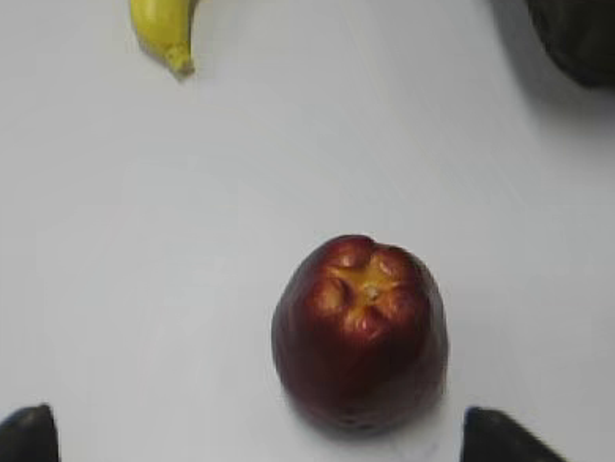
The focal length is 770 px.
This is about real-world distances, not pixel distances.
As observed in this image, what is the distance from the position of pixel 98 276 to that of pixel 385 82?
177mm

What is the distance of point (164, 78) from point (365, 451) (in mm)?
218

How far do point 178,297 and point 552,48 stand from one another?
0.727ft

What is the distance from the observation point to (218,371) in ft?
1.14

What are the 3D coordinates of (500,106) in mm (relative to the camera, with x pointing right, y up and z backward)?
(96, 62, -403)

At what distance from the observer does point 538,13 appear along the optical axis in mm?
401

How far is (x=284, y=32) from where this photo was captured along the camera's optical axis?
42.3cm

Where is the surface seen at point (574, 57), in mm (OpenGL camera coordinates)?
(127, 83, -390)

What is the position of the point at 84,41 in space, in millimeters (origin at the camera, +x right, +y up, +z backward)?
(-123, 104, -422)

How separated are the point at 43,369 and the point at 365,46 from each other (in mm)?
233

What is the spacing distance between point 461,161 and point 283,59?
0.11 m

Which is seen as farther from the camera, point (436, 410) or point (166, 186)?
point (166, 186)

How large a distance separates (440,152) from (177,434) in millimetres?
187

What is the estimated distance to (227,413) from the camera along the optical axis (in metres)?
0.34

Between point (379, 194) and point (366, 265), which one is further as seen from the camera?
point (379, 194)

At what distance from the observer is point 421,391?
0.30m

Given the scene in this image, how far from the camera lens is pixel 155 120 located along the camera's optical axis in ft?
1.31

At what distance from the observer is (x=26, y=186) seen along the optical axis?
0.39 m

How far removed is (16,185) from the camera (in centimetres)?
38.5

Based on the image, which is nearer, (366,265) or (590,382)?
(366,265)

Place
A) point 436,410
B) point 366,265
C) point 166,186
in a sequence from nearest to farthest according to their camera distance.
1. point 366,265
2. point 436,410
3. point 166,186

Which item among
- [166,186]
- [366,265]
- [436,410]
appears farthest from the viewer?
[166,186]

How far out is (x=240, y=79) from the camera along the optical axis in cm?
41.1
